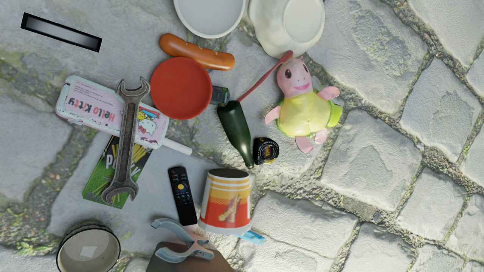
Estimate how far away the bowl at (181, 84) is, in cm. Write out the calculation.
Edges: (181, 56), (181, 120)
Actual size parallel to the image plane ≈ 12.6 cm
Size in pixels = 120 − 56 = 64 px
Focal length ≈ 350 px
Depth = focal length × actual size ÷ size in pixels = 350 × 12.6 ÷ 64 = 68.9 cm
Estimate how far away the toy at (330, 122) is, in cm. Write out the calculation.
Edges: (331, 100), (311, 137)
Actual size parallel to the image plane ≈ 11.1 cm
Size in pixels = √((331 − 311)² + (137 − 100)²) = 42 px
Depth = focal length × actual size ÷ size in pixels = 350 × 11.1 ÷ 42 = 92.5 cm
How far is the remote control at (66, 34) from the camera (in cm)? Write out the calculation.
Edges: (22, 19), (100, 46)
Actual size parallel to the image plane ≈ 14.1 cm
Size in pixels = √((100 − 22)² + (46 − 19)²) = 83 px
Depth = focal length × actual size ÷ size in pixels = 350 × 14.1 ÷ 83 = 59.5 cm
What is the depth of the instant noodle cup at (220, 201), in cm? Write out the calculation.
Edges: (224, 168), (224, 234)
Actual size parallel to the image plane ≈ 15.2 cm
Size in pixels = 234 − 168 = 66 px
Depth = focal length × actual size ÷ size in pixels = 350 × 15.2 ÷ 66 = 80.6 cm
